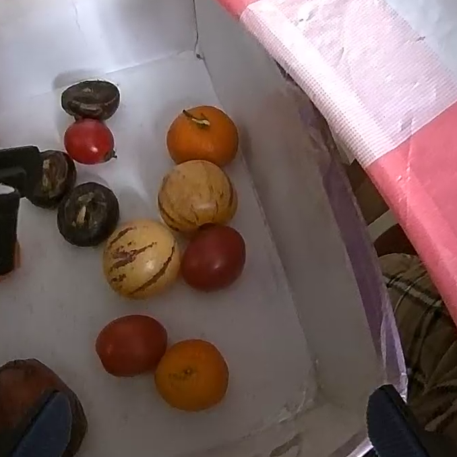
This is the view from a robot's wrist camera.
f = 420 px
Want the pale yellow round fruit at 141,259 closer to the image centre? Push it from which side, left or right?
Options: right | left
Answer: left
Viewing this photo on a small screen that starts at the top and scrolls down, which of the pale yellow round fruit at 141,259 or the red tomato at 88,141 comes into view first?
Options: the pale yellow round fruit | the red tomato
Answer: the red tomato
If the photo were read like a map with north at the top, which of the dark brown wrinkled fruit at 88,214 or the red tomato at 88,141 would be further north?
Options: the red tomato | the dark brown wrinkled fruit
Answer: the red tomato
